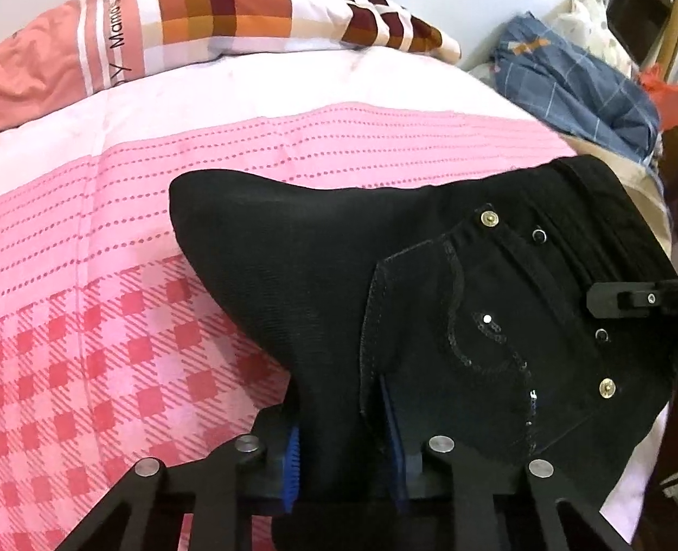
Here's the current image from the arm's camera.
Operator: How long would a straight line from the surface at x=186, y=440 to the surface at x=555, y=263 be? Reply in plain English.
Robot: A straight line from the surface at x=186, y=440 to the surface at x=555, y=263 would be 20 cm long.
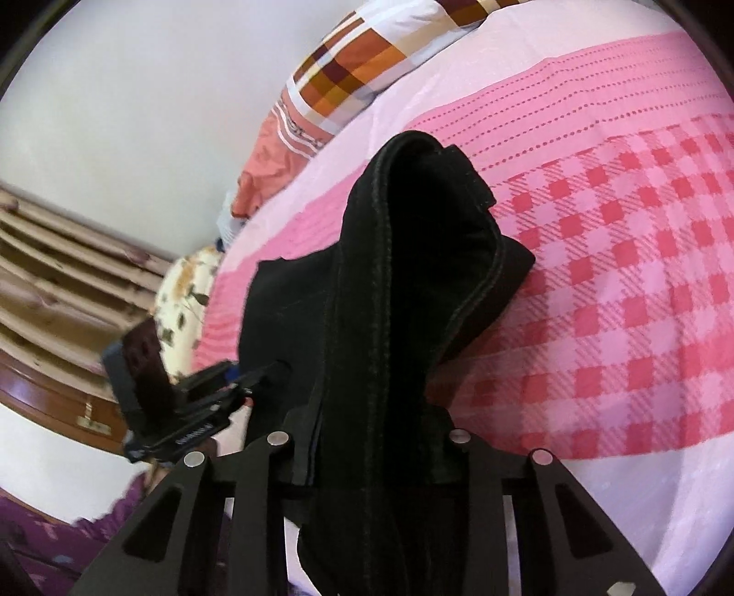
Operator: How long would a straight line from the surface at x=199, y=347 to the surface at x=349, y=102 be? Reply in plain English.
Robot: A straight line from the surface at x=199, y=347 to the surface at x=349, y=102 would be 63 cm long.
